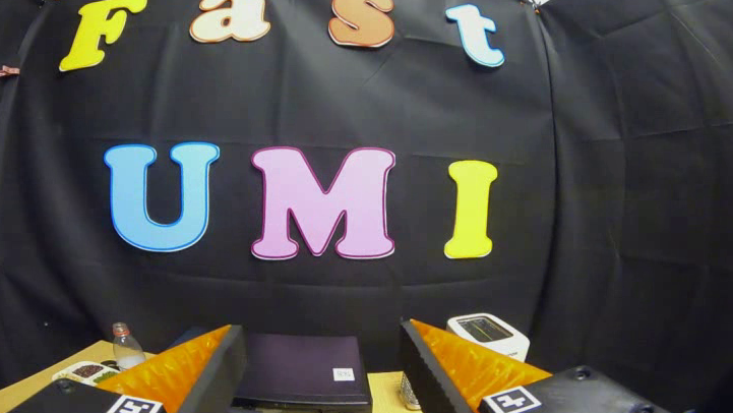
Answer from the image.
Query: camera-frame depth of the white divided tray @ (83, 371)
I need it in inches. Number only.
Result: 18.4
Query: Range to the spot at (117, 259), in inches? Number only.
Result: 27.4
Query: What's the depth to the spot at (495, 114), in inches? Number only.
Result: 37.5
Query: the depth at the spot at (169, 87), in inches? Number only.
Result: 28.7
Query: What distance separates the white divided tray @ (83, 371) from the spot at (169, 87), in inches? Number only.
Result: 34.8
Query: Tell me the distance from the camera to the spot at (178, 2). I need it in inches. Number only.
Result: 28.9
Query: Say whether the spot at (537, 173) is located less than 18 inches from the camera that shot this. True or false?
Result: false
